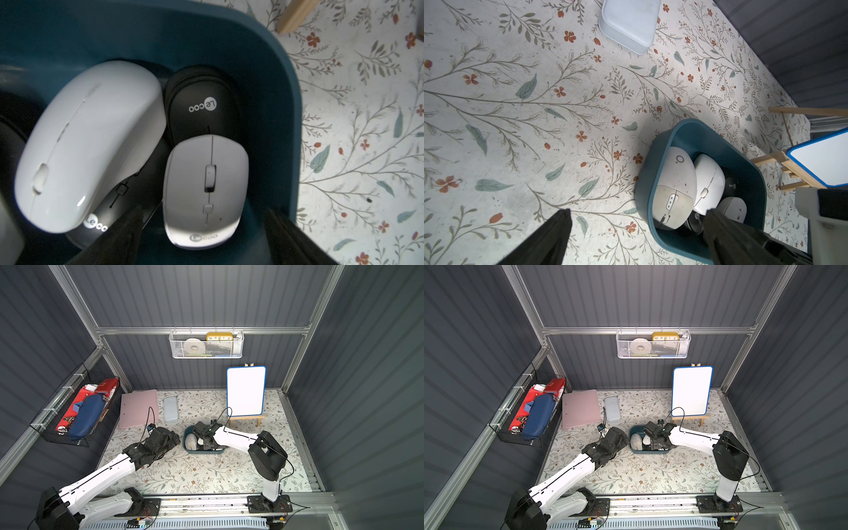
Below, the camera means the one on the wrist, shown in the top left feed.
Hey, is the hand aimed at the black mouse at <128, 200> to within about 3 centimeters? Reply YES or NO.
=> NO.
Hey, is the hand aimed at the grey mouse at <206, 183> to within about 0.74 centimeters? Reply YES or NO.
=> NO.
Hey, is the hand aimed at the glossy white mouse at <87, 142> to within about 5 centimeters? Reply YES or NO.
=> NO.
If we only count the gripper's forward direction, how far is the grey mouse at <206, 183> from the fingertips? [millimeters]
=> 6 millimeters.
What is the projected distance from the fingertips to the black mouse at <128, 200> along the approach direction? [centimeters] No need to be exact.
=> 1 centimeter.
